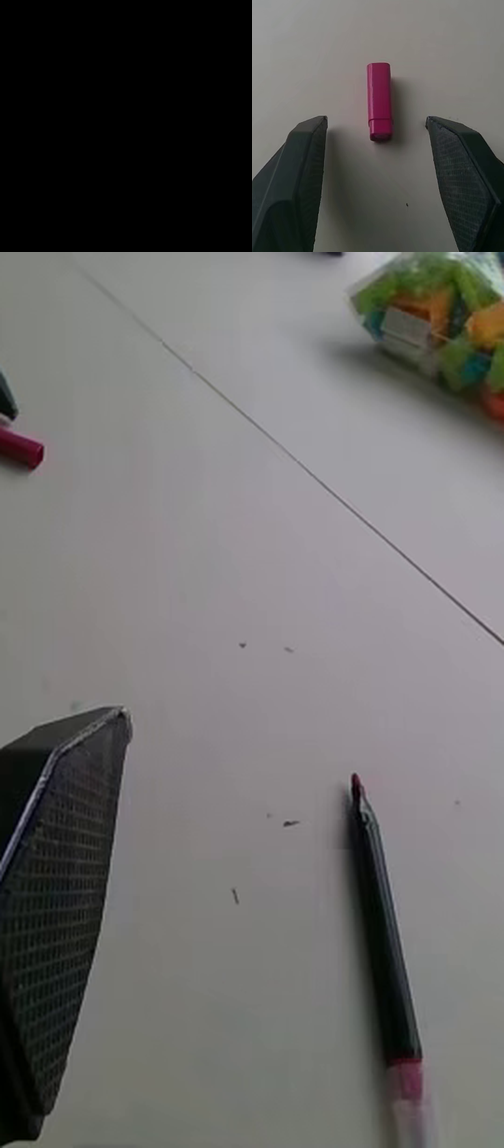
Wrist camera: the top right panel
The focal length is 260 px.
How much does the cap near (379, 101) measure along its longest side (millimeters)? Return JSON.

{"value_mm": 32}

